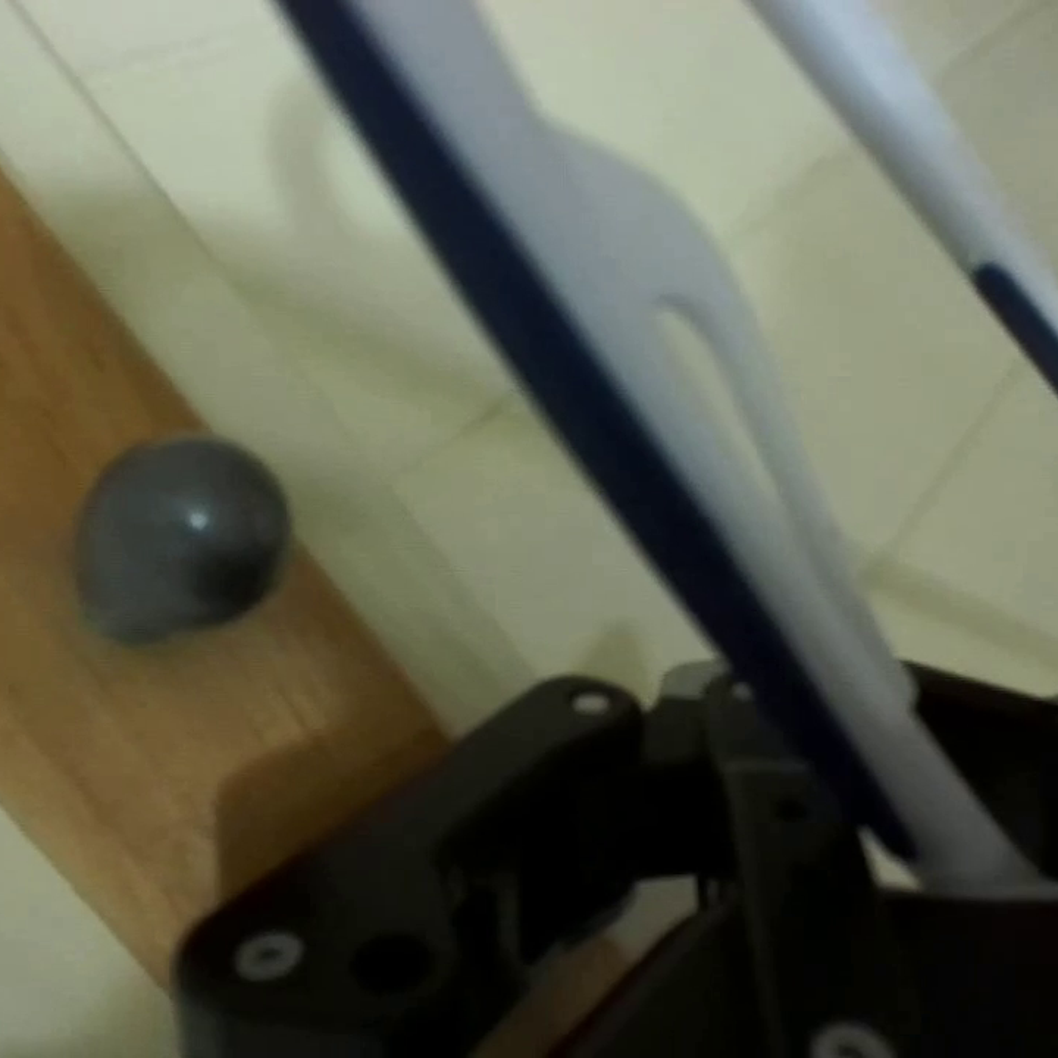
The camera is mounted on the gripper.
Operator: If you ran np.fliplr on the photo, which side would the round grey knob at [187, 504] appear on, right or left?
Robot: right
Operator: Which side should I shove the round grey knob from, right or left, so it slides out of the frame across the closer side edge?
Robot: right
